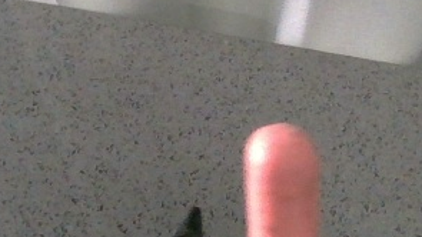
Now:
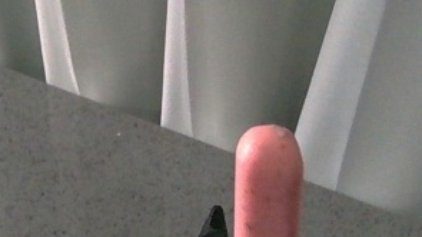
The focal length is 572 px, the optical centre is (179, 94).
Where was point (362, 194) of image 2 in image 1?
[81, 2]
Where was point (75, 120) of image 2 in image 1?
out of view
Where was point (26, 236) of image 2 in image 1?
out of view
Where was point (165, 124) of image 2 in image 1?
out of view
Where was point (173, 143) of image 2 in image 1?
out of view
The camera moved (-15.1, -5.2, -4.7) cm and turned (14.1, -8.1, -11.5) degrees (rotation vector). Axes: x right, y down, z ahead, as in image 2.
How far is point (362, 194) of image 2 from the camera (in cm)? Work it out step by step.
Same point in image 1: (81, 2)
Lens distortion: small
Without the rotation = (81, 2) rotated by (-14.1, 8.1, 11.5) degrees = (169, 134)
Parallax in x = 169 - 362 = -193 px
Pixels from centre = 169 - 179 = -10 px
Depth = (focal length · move right - pixels from centre · move ahead) / parallax = (572 · (-15.1) - (-10) · (-4.7)) / (-193) = (-8637.2 - 47) / (-193) = -8684.2 / (-193) = 45.0 cm
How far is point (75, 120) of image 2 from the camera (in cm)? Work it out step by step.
Same point in image 1: out of view, so can't triangulate
Depth by eye ≈ 52.2 cm
